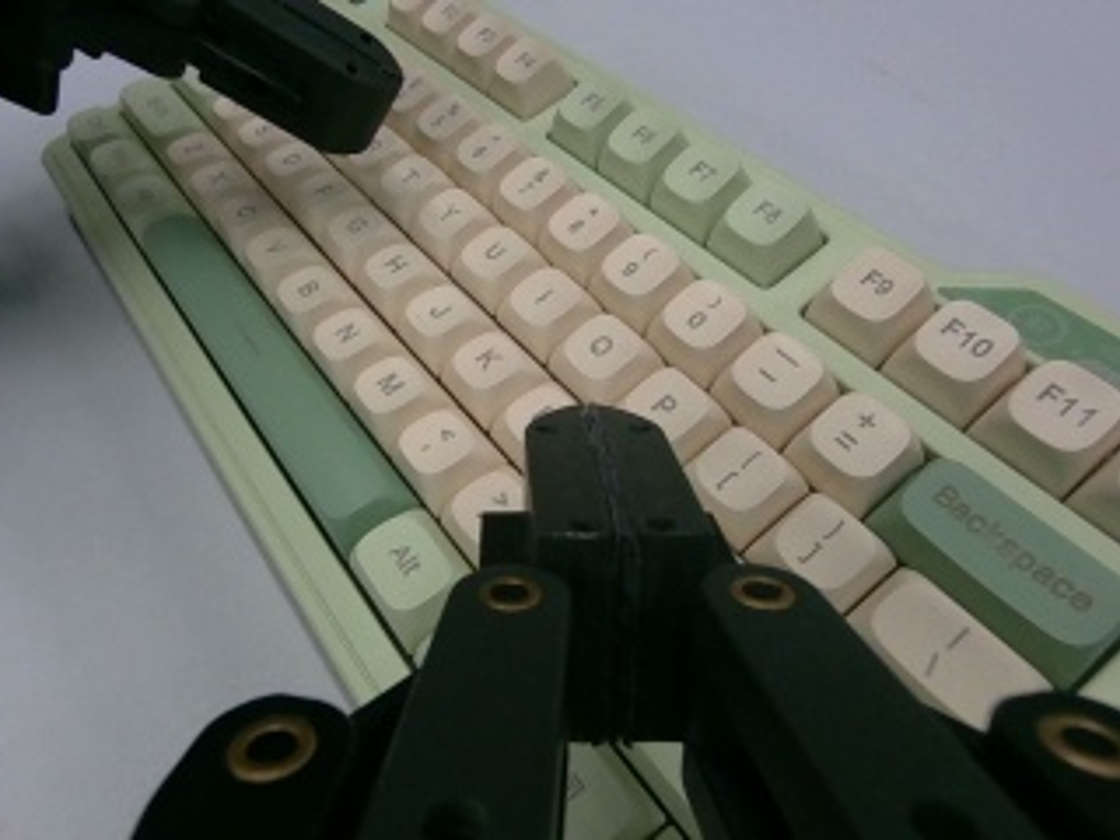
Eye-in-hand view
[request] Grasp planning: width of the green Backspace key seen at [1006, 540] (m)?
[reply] 0.017 m.
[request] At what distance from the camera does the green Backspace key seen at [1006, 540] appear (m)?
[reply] 0.115 m.
